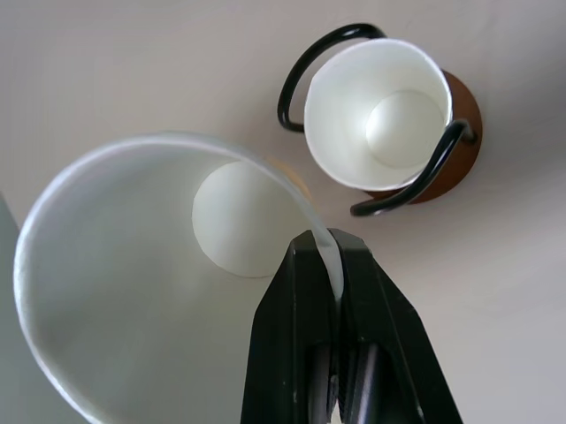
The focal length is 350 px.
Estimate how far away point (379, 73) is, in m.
0.223
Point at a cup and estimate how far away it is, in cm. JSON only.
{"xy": [380, 128], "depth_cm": 26.9}
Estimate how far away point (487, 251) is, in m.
0.263
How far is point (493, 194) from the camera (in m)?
0.254
